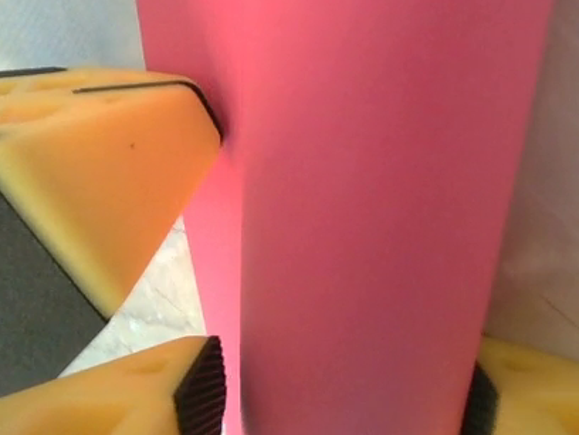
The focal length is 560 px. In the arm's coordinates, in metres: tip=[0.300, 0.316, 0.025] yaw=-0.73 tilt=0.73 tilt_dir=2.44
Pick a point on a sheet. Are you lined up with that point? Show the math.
Sheet: pixel (359, 94)
Where the gripper would land if lowered vertically: (334, 363)
Offset right in the image ≈ 0.009 m
Offset up in the image ≈ 0.051 m
Image right, in the arm's axes = (cos(yaw), sin(yaw)) = (cos(-0.73), sin(-0.73)) = (0.745, -0.667)
Image up, in the arm's axes = (-sin(yaw), cos(yaw)) = (0.667, 0.745)
Move = offset right × image right + offset up × image up = 0.009 × (0.745, -0.667) + 0.051 × (0.667, 0.745) = (0.041, 0.032) m
Target = tip + move = (0.300, 0.316) + (0.041, 0.032) = (0.341, 0.348) m
Distance to move = √(0.041² + 0.032²) = 0.052 m
Lined up (within 0.02 m)? 0.052 ≥ 0.02, so no
